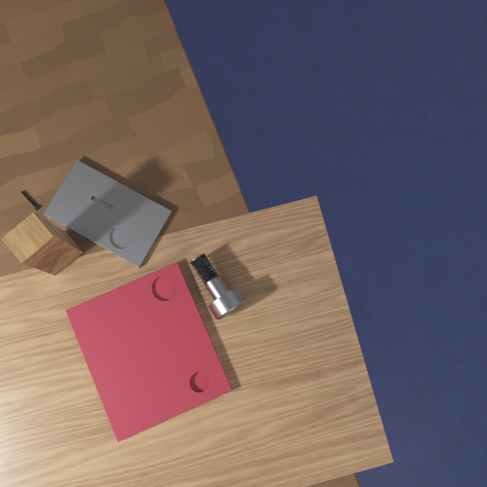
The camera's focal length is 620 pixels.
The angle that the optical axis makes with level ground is 81 deg.
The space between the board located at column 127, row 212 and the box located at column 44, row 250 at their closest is 5 mm.
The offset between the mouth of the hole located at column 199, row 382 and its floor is 6 mm.
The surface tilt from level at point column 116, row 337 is 0 deg.
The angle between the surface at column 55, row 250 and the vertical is 0 deg.
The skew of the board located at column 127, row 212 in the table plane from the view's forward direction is 61 deg.
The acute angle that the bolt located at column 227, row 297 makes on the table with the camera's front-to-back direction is 33 deg.
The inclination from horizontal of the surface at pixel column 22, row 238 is 0 deg.
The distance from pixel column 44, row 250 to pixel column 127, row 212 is 116 mm.
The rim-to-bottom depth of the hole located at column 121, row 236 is 3 mm.
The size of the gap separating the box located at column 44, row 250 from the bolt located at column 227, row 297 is 121 mm.
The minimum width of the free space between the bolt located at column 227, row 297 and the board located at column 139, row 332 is 13 mm.
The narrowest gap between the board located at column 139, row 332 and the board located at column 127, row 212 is 11 mm.
